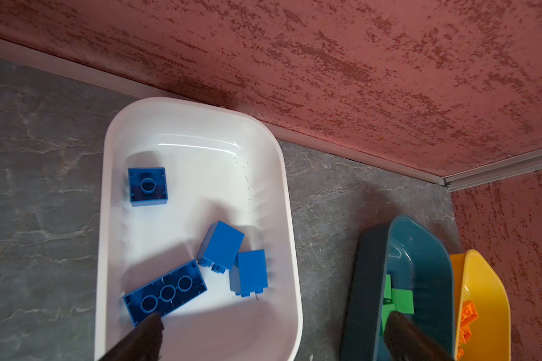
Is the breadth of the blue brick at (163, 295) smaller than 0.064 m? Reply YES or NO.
YES.

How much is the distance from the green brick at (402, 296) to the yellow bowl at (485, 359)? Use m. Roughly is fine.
Around 0.24 m.

